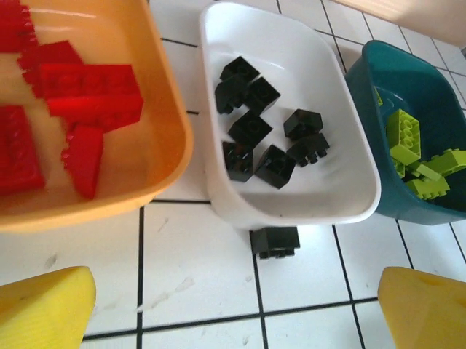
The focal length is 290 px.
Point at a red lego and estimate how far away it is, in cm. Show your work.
Pixel: (81, 158)
Edge pixels: (75, 189), (86, 125)
Size in pixels = sqrt((86 - 75)^2 + (189 - 125)^2) = 65 px
Real size: about 4.9 cm
Depth = focal length * real size / size in pixels = 290 * 4.9 / 65 = 21.9 cm
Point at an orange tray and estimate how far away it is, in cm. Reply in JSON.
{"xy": [111, 32], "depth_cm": 29.7}
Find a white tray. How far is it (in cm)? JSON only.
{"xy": [336, 189], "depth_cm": 30.9}
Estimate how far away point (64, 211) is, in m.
0.161
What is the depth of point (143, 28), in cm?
25.7
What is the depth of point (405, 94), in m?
0.450
